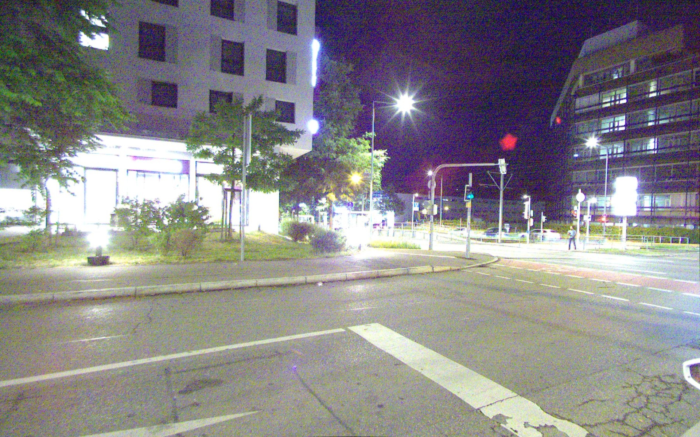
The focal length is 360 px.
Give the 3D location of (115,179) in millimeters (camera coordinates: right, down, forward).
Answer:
(-12026, -2042, 18170)

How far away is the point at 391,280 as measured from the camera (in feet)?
27.6

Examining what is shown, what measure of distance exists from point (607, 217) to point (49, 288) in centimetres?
6561

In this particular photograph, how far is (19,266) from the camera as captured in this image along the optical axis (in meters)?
7.21

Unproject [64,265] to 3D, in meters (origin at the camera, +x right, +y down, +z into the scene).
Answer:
(-5.91, 0.88, 7.36)

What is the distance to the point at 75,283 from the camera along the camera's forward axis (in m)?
6.20

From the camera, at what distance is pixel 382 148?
108 ft

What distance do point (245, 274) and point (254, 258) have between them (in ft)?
7.06

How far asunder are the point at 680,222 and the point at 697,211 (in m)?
2.18

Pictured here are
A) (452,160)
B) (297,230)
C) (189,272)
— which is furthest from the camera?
(452,160)

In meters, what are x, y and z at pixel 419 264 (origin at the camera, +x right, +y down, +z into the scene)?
(1.94, 1.19, 10.36)

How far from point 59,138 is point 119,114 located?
9.61 ft

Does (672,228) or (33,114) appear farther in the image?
(672,228)

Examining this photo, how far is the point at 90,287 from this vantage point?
19.7ft

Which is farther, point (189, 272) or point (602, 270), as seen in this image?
point (602, 270)

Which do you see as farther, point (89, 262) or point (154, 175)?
point (154, 175)

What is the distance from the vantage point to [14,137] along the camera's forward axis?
9.47m

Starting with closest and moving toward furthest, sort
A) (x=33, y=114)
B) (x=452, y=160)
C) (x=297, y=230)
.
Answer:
(x=33, y=114) → (x=297, y=230) → (x=452, y=160)

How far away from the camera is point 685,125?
4615cm

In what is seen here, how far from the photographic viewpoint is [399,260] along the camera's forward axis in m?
10.7

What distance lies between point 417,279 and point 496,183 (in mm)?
33331

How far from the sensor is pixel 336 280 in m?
8.14

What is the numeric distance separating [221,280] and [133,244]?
5599 mm
